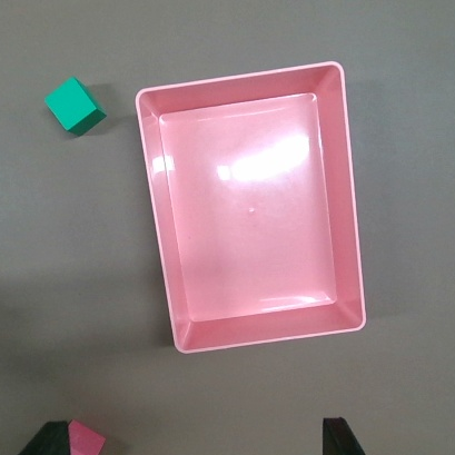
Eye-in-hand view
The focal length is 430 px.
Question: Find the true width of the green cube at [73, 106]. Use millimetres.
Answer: Close to 52 mm.

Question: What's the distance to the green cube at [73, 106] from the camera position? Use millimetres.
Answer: Approximately 540 mm.

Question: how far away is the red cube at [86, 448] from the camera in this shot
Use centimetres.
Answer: I'd estimate 63.8 cm.

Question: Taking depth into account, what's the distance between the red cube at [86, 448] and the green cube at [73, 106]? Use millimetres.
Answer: approx 484 mm

